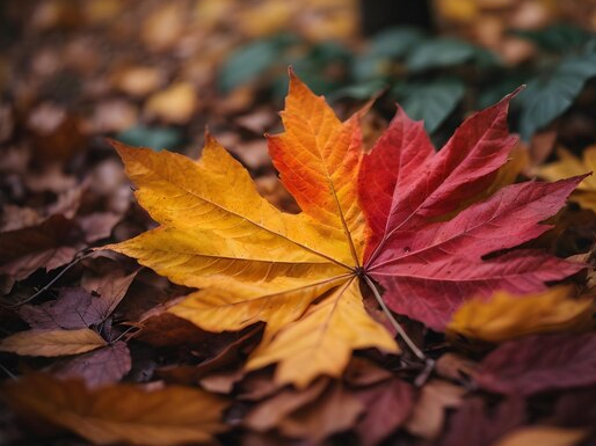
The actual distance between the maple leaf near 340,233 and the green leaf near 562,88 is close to 0.13 m.
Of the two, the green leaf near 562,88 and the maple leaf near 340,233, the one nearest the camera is the maple leaf.
